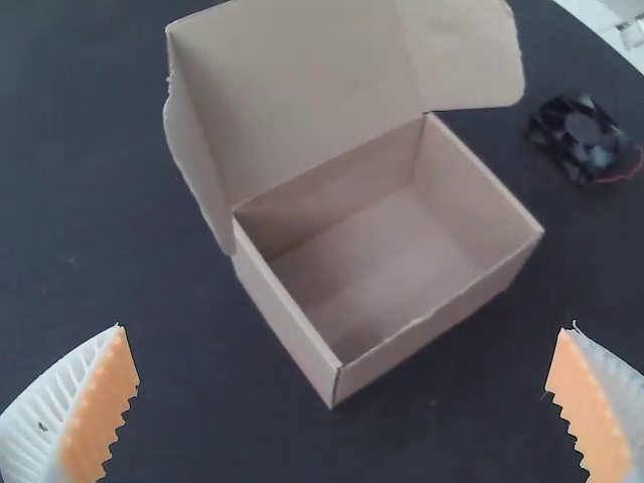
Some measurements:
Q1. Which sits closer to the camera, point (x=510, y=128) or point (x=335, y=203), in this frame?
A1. point (x=335, y=203)

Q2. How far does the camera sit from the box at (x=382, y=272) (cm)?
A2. 43.5

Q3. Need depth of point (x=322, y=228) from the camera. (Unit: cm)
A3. 44.5

